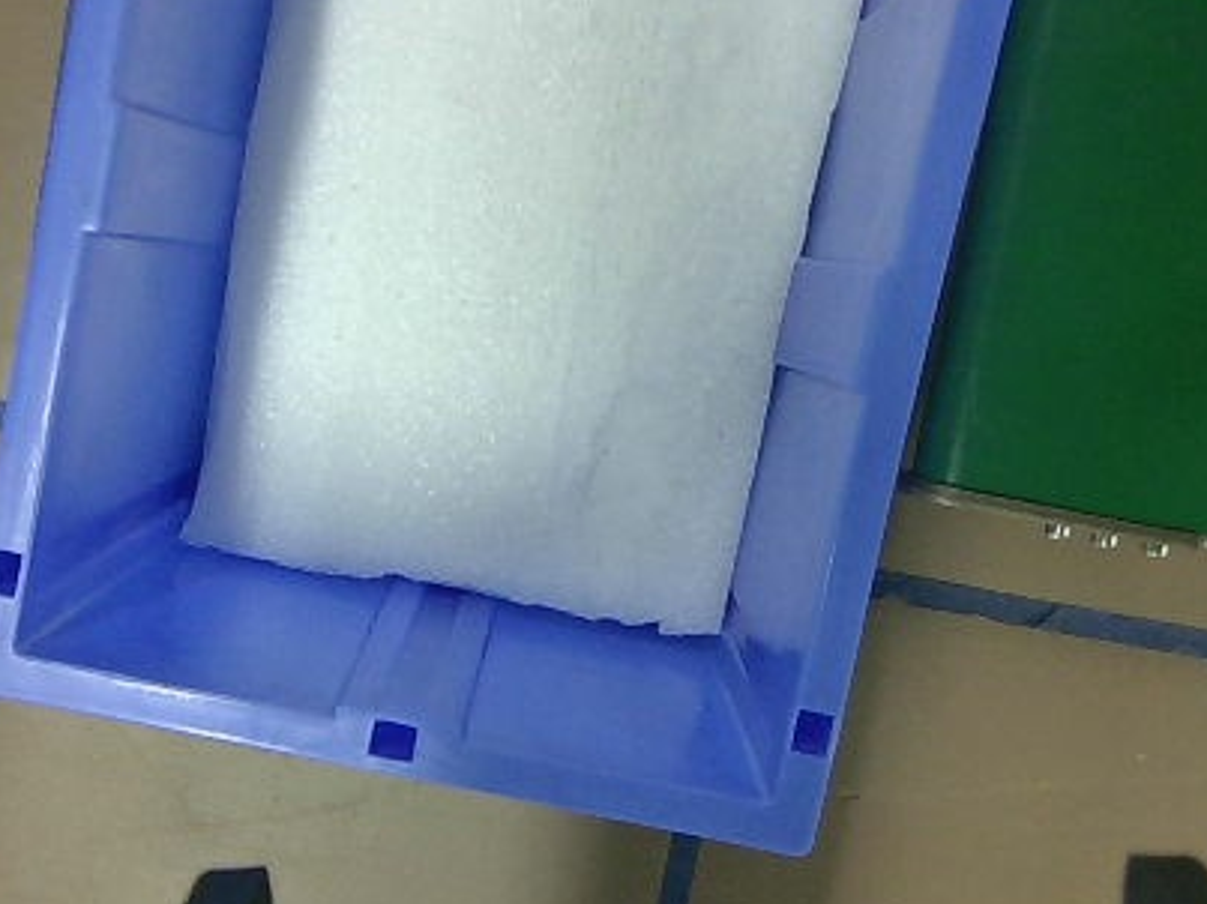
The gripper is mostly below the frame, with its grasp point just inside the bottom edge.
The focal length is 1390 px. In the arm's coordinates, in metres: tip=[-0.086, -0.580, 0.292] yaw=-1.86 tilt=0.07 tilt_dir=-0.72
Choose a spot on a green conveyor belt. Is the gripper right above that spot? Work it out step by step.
Green conveyor belt: pixel (1154, 351)
Where the gripper would land: (603, 544)
Error right in the image ≈ 0.152 m
Error up in the image ≈ 0.058 m
Image right, in the arm's axes = (cos(yaw), sin(yaw)) = (cos(-1.86), sin(-1.86)) = (-0.285, -0.958)
Image up, in the arm's axes = (-sin(yaw), cos(yaw)) = (0.958, -0.285)
Move = error right × image right + error up × image up = 0.152 × (-0.285, -0.958) + 0.058 × (0.958, -0.285) = (0.012, -0.162) m
Goal = tip + move = (-0.086, -0.580) + (0.012, -0.162) = (-0.074, -0.742) m
Length of the move = √(0.012² + (-0.162)²) = 0.162 m
Lined up (within 0.02 m)? 0.162 ≥ 0.02, so no
